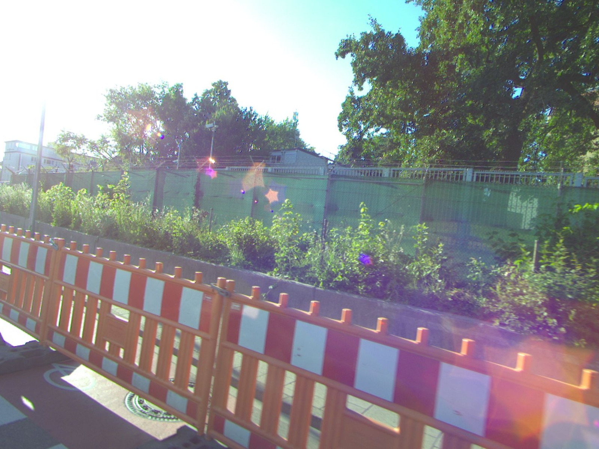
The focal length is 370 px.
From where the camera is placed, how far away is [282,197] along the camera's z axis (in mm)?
10134

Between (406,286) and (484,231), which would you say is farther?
(484,231)

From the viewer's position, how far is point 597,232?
611 centimetres

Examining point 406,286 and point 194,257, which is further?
point 194,257

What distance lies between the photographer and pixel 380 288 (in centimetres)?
499

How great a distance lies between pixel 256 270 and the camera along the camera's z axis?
20.8 feet

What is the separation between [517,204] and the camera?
22.4 ft

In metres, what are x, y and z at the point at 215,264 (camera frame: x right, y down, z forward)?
(-1.55, 0.71, 6.79)

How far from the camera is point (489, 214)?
7.09 meters

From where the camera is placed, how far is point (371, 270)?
538 centimetres

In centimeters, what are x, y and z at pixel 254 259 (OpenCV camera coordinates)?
(-87, 65, 707)

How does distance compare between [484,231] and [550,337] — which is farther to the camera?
[484,231]

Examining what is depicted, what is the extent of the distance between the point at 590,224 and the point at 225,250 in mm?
6516

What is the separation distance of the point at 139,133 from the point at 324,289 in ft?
185

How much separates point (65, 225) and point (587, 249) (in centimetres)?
1314

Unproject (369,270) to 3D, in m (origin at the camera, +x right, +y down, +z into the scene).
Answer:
(1.02, 0.65, 5.36)

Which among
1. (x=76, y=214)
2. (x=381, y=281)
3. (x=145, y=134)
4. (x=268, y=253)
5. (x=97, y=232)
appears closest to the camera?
(x=381, y=281)

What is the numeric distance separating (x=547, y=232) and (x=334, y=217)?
4431 millimetres

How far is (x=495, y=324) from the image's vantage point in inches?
167

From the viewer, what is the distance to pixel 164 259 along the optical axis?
7437mm

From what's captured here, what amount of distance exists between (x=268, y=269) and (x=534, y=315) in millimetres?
4196

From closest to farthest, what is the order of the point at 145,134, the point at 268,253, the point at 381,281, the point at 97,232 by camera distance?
the point at 381,281 → the point at 268,253 → the point at 97,232 → the point at 145,134

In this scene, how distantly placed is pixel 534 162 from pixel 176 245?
270 inches
